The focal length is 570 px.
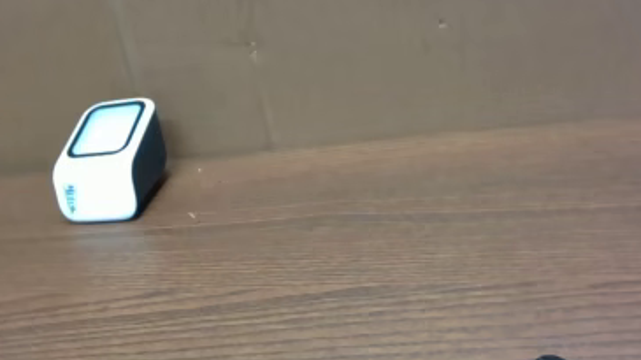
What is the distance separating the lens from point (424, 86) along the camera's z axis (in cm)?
61.3

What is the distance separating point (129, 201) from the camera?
542mm

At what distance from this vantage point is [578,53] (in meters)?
0.581

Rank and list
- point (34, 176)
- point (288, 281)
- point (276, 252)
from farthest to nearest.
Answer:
point (34, 176), point (276, 252), point (288, 281)

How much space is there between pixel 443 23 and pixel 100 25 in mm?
373

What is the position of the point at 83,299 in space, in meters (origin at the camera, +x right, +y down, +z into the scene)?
(-0.194, 0.098, 0.446)

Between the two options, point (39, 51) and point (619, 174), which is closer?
point (619, 174)

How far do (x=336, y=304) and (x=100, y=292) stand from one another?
19.6 centimetres

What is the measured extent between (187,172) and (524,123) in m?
0.367

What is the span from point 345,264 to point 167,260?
6.08 inches

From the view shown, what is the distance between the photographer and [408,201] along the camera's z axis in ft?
1.690

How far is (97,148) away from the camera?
557 mm

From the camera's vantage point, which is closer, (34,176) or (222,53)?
(222,53)

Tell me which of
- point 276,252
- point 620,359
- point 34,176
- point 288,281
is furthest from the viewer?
point 34,176

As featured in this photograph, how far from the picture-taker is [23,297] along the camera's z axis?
45.7cm

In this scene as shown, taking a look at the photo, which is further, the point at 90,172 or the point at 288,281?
the point at 90,172

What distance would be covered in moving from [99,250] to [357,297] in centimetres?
25.6

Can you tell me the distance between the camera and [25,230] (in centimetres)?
56.9

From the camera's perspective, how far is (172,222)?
54.3 centimetres

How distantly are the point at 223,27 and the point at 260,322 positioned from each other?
0.346 meters

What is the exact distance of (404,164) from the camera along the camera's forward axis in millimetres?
580

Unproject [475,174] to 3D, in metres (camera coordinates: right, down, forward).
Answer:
(0.139, -0.005, 0.541)

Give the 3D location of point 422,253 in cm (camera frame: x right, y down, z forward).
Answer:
(7.5, 5.5, 44.2)
